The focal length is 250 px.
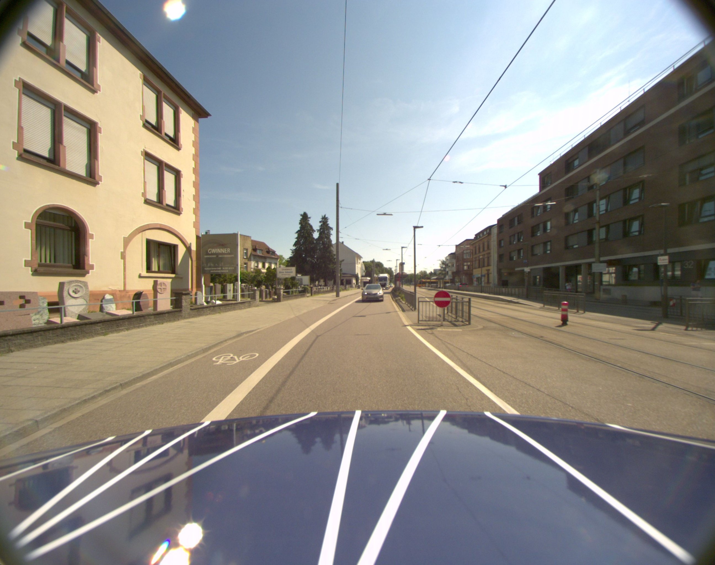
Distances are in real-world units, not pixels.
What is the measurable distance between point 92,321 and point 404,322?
9.81 meters

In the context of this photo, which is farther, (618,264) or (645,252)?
(618,264)

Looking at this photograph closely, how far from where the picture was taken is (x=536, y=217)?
1470 inches

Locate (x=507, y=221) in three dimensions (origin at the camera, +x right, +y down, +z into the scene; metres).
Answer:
(27.83, -11.95, 47.15)

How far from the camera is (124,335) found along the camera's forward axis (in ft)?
23.4

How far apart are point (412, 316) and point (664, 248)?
75.5 ft

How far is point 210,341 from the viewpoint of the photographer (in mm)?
7184

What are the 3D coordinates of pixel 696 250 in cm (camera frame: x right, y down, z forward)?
(2335, -238, 1734)

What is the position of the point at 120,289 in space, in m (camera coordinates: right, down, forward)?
(-9.53, 0.17, 10.03)

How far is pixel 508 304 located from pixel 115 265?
22.6 meters

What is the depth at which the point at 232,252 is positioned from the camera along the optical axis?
13.2 metres

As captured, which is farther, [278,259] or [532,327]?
[278,259]

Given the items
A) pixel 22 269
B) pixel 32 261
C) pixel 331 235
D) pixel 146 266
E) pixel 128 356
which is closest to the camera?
pixel 128 356

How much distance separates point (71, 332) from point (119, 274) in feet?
17.1

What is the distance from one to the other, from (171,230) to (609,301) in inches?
1255

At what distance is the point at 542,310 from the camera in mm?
14904

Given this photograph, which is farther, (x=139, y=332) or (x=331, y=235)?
(x=331, y=235)

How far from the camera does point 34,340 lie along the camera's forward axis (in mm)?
5265

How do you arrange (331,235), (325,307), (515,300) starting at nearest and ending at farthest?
(325,307) < (515,300) < (331,235)

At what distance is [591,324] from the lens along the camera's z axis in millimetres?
9941

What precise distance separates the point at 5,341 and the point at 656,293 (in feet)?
107

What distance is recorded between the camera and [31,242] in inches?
310

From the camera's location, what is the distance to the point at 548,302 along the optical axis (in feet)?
60.3
